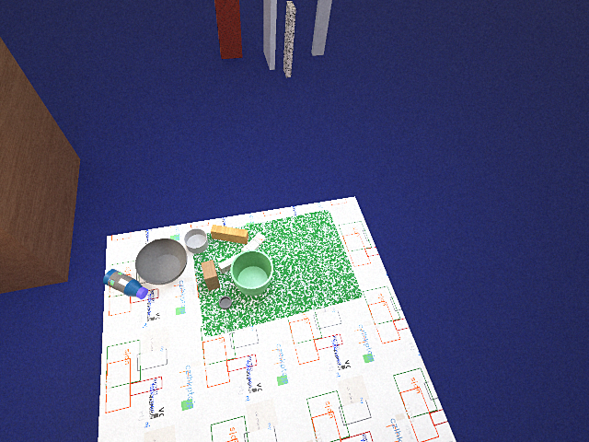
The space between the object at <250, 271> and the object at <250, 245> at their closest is 2.9 cm.
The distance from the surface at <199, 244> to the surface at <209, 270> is 14.8 cm.
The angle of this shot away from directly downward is 33 deg.
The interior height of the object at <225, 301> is 1.0 cm.
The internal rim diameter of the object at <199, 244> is 6.2 cm.
